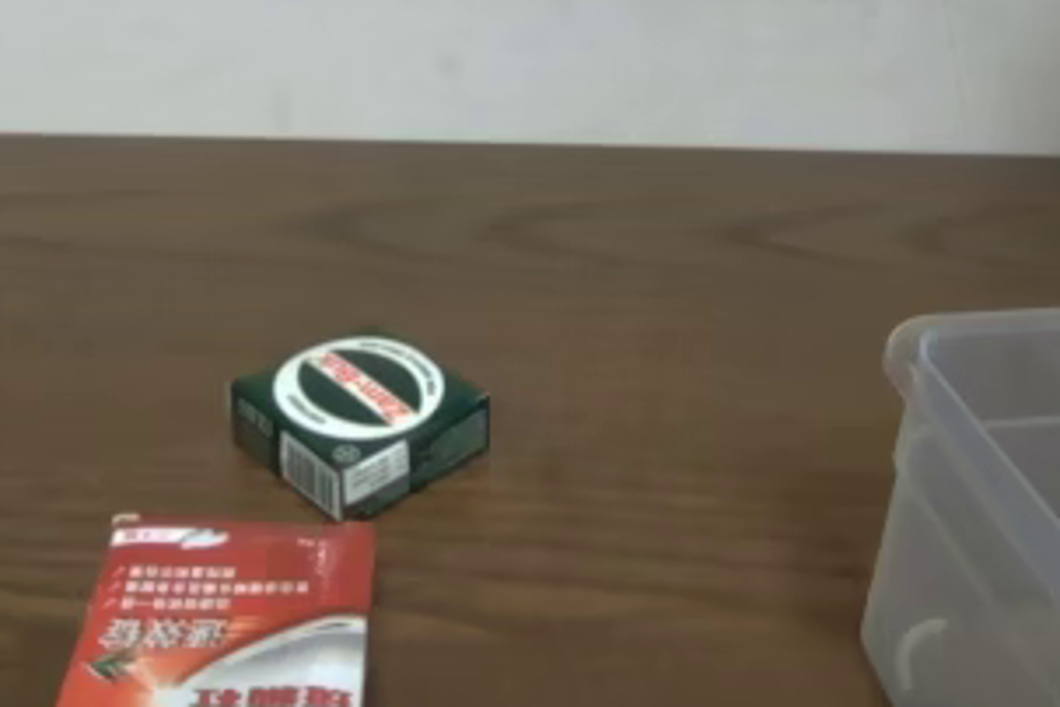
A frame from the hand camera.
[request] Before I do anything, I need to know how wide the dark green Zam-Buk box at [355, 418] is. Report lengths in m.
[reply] About 0.068 meters, judging by the image.
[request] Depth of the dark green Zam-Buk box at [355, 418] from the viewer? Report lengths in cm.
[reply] The depth is 36.3 centimeters.
